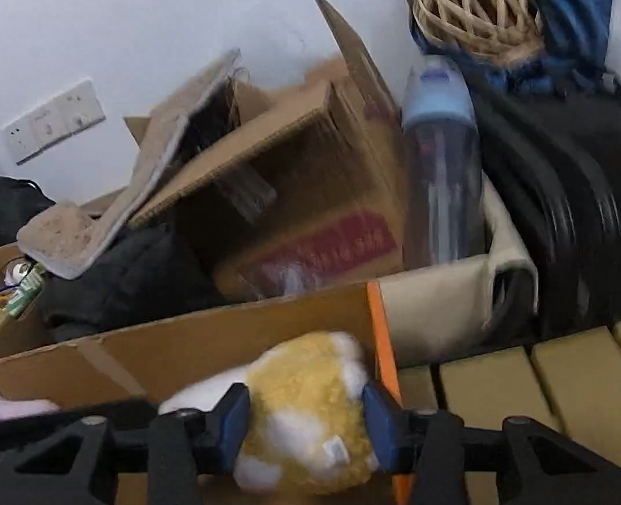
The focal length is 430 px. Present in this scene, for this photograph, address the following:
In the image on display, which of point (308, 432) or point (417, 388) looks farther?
point (417, 388)

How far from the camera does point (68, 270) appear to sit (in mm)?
340

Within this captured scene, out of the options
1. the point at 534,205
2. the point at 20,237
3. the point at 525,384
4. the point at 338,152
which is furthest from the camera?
the point at 20,237

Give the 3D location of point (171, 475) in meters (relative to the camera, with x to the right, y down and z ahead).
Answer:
(-0.025, 0.039, 0.067)

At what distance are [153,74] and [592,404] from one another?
774 millimetres

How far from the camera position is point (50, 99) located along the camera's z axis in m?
0.701

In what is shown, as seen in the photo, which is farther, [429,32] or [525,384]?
[429,32]

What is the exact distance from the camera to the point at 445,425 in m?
0.088

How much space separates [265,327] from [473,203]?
0.654 feet

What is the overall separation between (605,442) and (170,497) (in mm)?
204

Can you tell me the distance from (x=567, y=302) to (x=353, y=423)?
0.585 ft

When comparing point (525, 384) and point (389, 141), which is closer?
point (525, 384)

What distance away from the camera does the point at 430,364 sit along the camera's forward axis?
0.246 metres

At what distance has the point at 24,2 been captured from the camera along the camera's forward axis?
23.19 inches

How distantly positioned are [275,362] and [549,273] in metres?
0.186

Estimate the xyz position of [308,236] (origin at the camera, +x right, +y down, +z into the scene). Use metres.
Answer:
(-0.002, -0.014, 0.391)

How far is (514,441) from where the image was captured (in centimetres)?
7.6

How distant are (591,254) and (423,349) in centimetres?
12.3

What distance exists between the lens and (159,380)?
25.2 centimetres

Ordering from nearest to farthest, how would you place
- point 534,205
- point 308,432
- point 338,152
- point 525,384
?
point 308,432, point 525,384, point 534,205, point 338,152

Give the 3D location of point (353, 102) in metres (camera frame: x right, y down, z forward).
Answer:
(0.037, -0.132, 0.363)

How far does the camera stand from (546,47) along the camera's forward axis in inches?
18.87

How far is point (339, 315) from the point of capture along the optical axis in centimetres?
21.6
